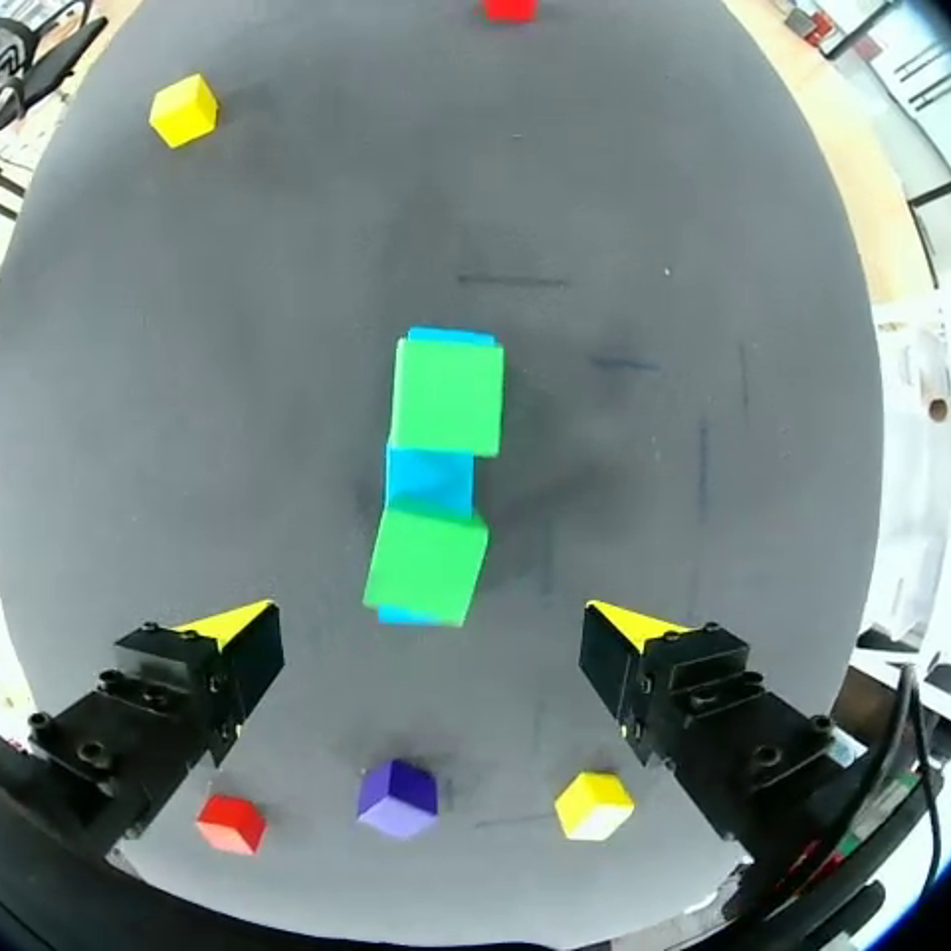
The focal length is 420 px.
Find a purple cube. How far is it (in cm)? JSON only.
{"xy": [397, 793], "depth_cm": 15.3}
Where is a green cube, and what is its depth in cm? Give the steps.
Pixel: (448, 385)
Endpoints: (393, 394), (501, 402)
Size in pixels = sqrt((501 - 393)**2 + (402 - 394)**2) = 108 px
Actual size ~ 2.9 cm
Distance = focal length * actual size / size in pixels = 420 * 2.9 / 108 = 11.3 cm
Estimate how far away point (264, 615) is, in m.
0.095
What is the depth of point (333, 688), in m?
0.174
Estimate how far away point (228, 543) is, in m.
0.168
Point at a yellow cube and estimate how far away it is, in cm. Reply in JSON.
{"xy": [595, 803], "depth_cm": 15.8}
